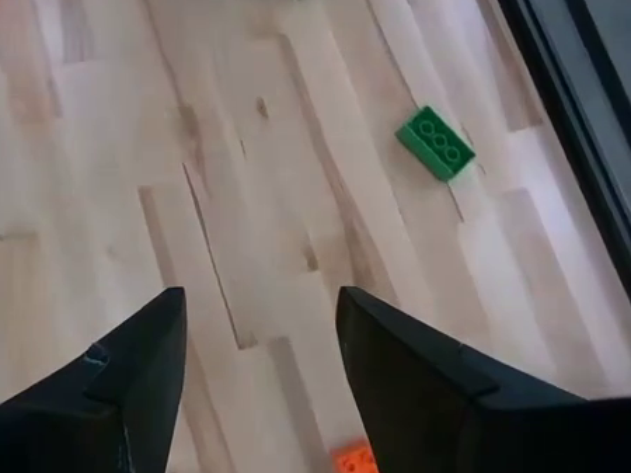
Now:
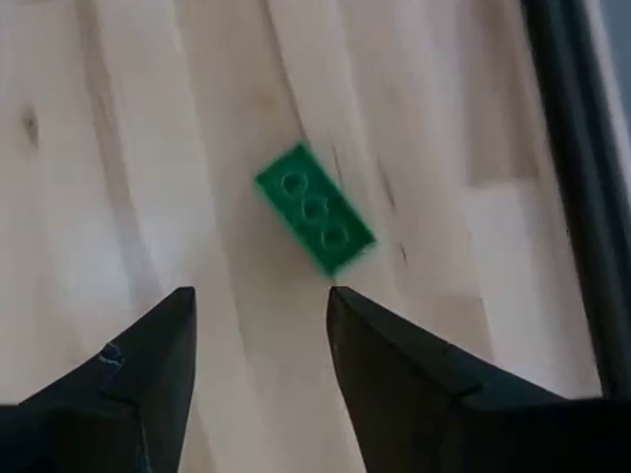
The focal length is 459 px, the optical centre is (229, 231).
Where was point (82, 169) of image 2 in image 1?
[296, 132]
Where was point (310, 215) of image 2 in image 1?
[438, 144]
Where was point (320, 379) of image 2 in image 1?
[452, 244]
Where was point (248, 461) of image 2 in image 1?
[420, 298]
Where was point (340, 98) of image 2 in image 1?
[432, 88]
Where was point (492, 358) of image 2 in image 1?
[541, 224]
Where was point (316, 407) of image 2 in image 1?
[452, 261]
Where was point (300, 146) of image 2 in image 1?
[426, 108]
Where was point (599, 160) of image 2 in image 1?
[572, 110]
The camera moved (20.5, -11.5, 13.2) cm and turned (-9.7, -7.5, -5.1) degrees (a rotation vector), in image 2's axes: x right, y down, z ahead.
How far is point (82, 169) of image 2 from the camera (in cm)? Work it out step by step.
In image 1: (296, 132)
Lens distortion: small
With the camera's turn undone = (296, 132) rotated by (9.7, 7.5, 5.1) degrees = (377, 52)
Parallax in x = 377 - 82 = 295 px
Pixels from centre = 377 - 229 = 148 px
Depth = (focal length × move right - pixels from centre × move ahead) / parallax = (459 × 20.5 - 148 × 13.2) / 295 = (9409.5 - 1953.6) / 295 = 7455.9 / 295 = 25.3 cm
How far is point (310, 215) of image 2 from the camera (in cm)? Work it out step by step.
In image 1: (438, 144)
Lens distortion: small
With the camera's turn undone = (438, 144) rotated by (9.7, 7.5, 5.1) degrees = (540, 75)
Parallax in x = 540 - 310 = 230 px
Pixels from centre = 540 - 229 = 311 px
Depth = (focal length × move right - pixels from centre × move ahead) / parallax = (459 × 20.5 - 311 × 13.2) / 230 = (9409.5 - 4105.2) / 230 = 5304.3 / 230 = 23.1 cm
